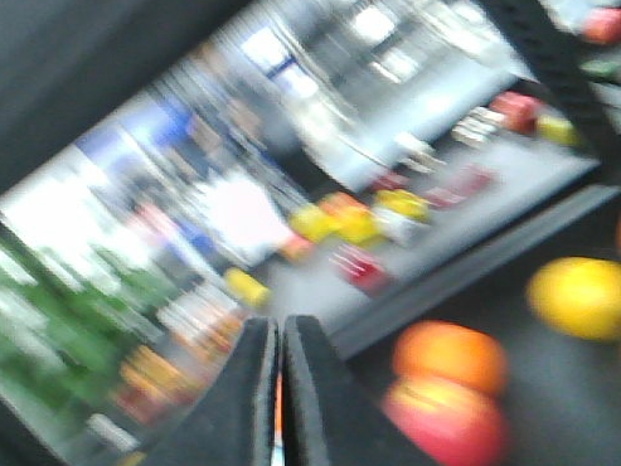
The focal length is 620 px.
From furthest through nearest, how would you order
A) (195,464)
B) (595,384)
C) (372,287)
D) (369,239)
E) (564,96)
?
1. (369,239)
2. (372,287)
3. (564,96)
4. (595,384)
5. (195,464)

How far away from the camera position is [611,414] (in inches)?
23.26

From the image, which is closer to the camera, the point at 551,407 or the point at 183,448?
the point at 183,448

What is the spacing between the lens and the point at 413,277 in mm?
955

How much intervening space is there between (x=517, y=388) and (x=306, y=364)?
664 millimetres

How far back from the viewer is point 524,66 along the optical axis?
30.60 inches

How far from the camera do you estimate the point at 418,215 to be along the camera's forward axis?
1.303m

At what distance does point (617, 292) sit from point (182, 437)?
649 mm

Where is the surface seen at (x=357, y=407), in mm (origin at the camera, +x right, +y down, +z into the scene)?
(6, 24, 88)

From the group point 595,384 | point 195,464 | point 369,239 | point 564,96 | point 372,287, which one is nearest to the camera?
point 195,464

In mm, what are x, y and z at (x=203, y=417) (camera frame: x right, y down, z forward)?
(-14, 24, 84)

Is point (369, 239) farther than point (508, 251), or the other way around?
point (369, 239)

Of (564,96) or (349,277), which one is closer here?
(564,96)

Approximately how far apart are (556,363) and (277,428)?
0.637 metres

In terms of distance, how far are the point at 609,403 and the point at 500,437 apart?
10.6 cm

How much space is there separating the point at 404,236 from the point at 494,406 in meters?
0.617

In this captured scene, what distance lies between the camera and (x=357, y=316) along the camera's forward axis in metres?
0.979

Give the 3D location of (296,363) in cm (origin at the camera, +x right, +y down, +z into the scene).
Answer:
(-0.2, 2.0, 9.9)

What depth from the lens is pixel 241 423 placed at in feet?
0.269

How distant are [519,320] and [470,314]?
0.066m

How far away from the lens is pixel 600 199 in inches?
31.75

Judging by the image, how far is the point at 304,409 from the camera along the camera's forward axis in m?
0.087

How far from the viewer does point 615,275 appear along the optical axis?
25.48 inches
